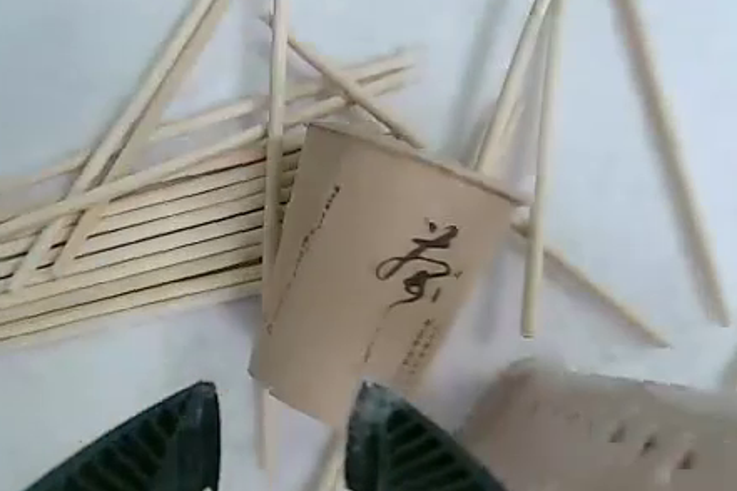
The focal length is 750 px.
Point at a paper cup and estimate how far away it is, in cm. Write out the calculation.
Pixel: (378, 284)
Opposite edges: (308, 415), (419, 155)
Size in the image = sqrt((419 - 308)^2 + (415 - 155)^2) = 283 px
Physical size: about 8.1 cm
Distance = focal length * physical size / size in the image = 750 * 8.1 / 283 = 21.5 cm
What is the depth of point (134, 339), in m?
0.28
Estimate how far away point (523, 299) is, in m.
0.27
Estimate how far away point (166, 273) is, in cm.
27.9
